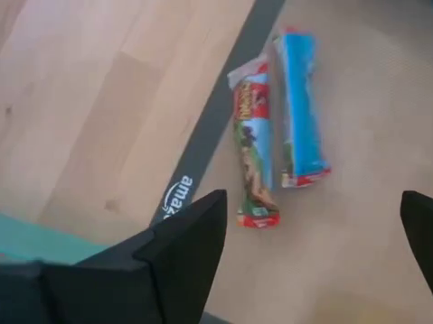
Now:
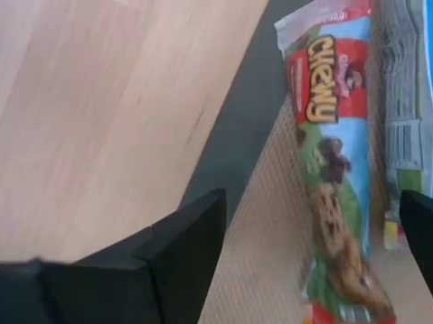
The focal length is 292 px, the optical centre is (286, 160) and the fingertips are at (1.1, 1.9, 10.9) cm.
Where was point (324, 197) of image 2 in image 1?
[244, 154]
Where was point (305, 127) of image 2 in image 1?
[237, 123]
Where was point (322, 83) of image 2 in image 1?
[244, 102]
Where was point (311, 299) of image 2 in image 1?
[243, 212]
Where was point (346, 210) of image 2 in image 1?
[253, 159]
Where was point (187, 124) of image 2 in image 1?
[182, 123]
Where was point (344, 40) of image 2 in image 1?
[255, 83]
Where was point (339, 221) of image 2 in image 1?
[249, 163]
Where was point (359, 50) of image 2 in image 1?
[262, 87]
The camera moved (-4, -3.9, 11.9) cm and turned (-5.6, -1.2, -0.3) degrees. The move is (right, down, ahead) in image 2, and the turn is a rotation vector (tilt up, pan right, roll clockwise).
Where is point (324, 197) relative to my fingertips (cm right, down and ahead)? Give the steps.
Same point in image 1: (244, 154)
Lens distortion: small
Corrected for the turn = (244, 154) rotated by (5.6, 1.2, 0.3) degrees = (250, 125)
Disparity in x = 250 - 324 = -74 px
Pixels from centre = 250 - 286 = -36 px
Depth = (focal length * move right - pixels from centre * move ahead) / disparity = (292 * (-4) - (-36) * 11.9) / (-74) = (-1168 - (-428.4)) / (-74) = -739.6 / (-74) = 10.0 cm
Right of the camera = (x - centre x) * depth / focal length = (324 - 286) * 10.0 / 292 = 1.3 cm
Down from the camera = (y - centre y) * depth / focal length = (197 - 160) * 10.0 / 292 = 1.3 cm
Offset = (right, down, depth) - fingertips = (1.3, 1.3, 10.0) - (1.1, 1.9, 10.9) = (0.2, -0.6, -0.9) cm
Between the fingers? yes
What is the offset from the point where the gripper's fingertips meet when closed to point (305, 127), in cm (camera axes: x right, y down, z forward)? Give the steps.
Same point in image 1: (237, 123)
Lens distortion: small
Corrected for the turn = (237, 123) rotated by (5.6, 1.2, 0.3) degrees = (243, 93)
Disparity in x = 243 - 305 = -62 px
Pixels from centre = 243 - 286 = -43 px
Depth = (focal length * move right - pixels from centre * move ahead) / disparity = (292 * (-4) - (-43) * 11.9) / (-62) = (-1168 - (-511.7)) / (-62) = -656.3 / (-62) = 10.6 cm
Right of the camera = (x - centre x) * depth / focal length = (305 - 286) * 10.6 / 292 = 0.7 cm
Down from the camera = (y - centre y) * depth / focal length = (127 - 160) * 10.6 / 292 = -1.2 cm
Offset = (right, down, depth) - fingertips = (0.7, -1.2, 10.6) - (1.1, 1.9, 10.9) = (-0.4, -3.1, -0.3) cm
Between the fingers? no
